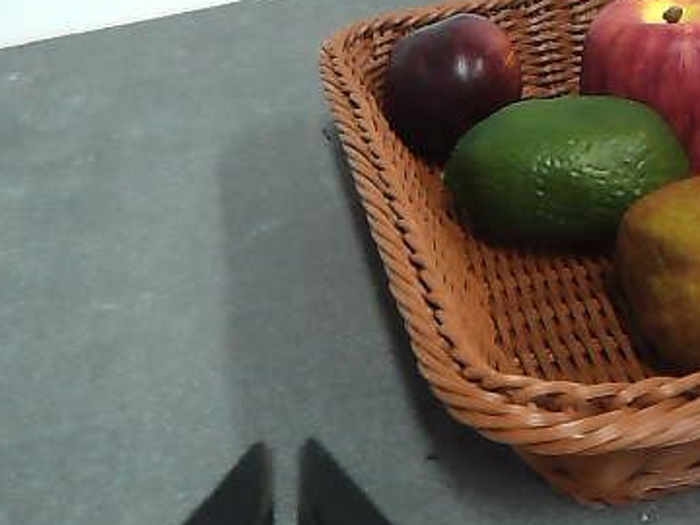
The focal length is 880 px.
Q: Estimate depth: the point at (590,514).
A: It's roughly 0.256 m from the lens.
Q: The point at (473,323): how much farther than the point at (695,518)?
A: Roughly 0.041 m.
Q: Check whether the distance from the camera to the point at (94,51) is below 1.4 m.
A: yep
